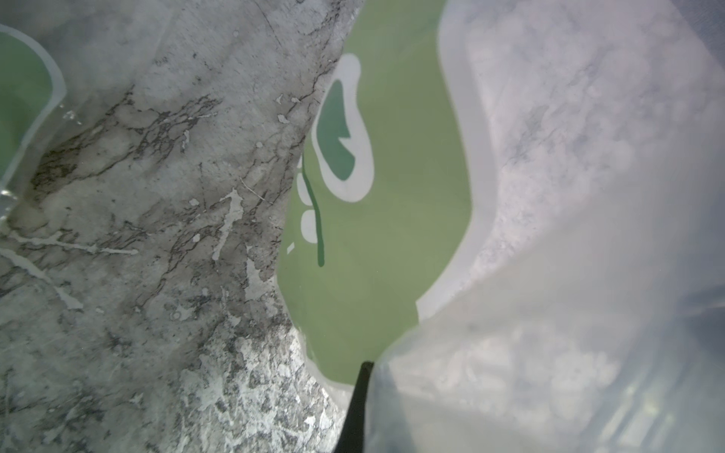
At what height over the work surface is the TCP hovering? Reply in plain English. The tips are 88 millimeters up.
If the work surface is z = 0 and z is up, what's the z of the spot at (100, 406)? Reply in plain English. It's 0 millimeters up.
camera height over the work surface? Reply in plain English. The camera is at 187 millimeters.
